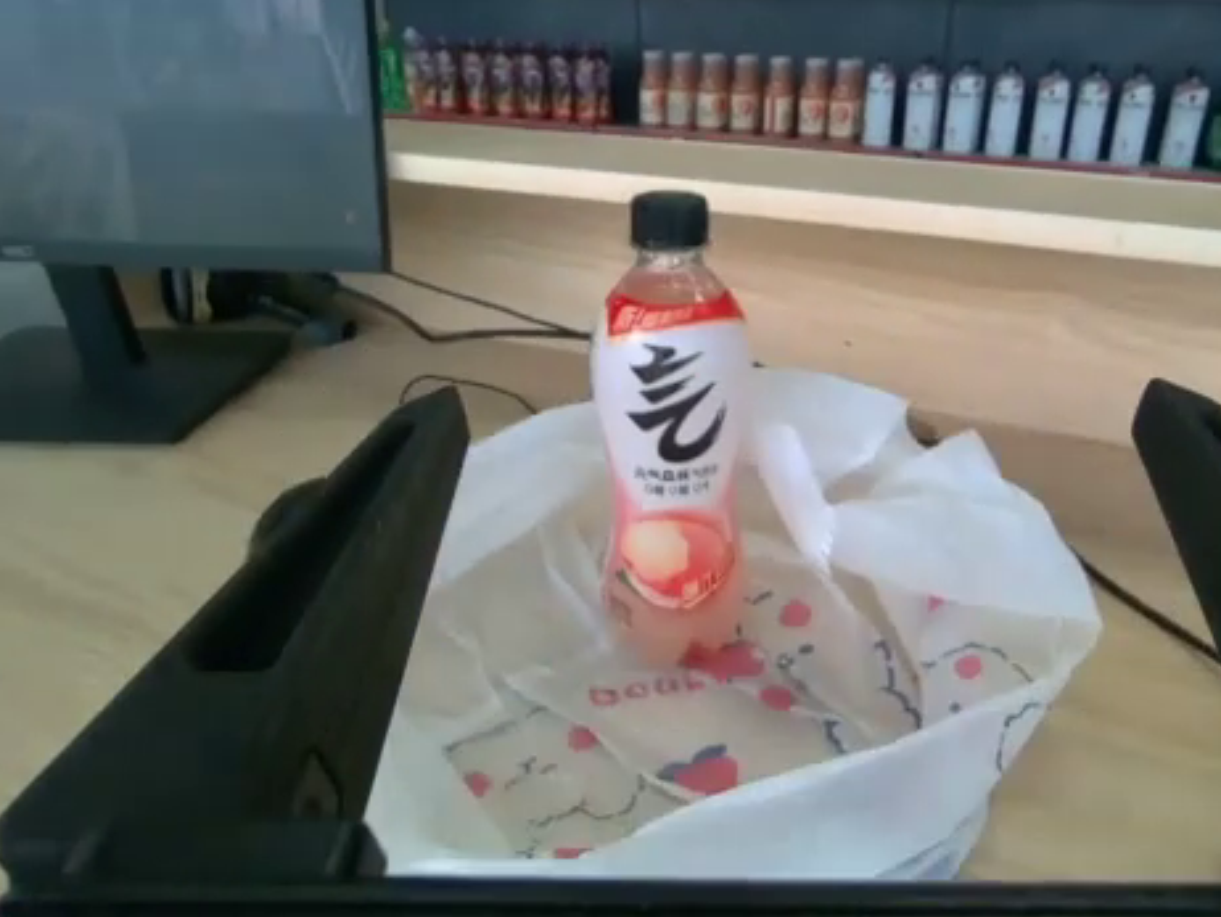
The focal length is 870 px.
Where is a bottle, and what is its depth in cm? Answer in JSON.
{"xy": [675, 408], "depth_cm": 33.5}
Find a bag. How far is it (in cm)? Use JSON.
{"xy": [960, 580], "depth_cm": 35.6}
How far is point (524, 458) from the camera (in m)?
0.412
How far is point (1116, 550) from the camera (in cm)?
49.3
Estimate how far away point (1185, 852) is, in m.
0.324
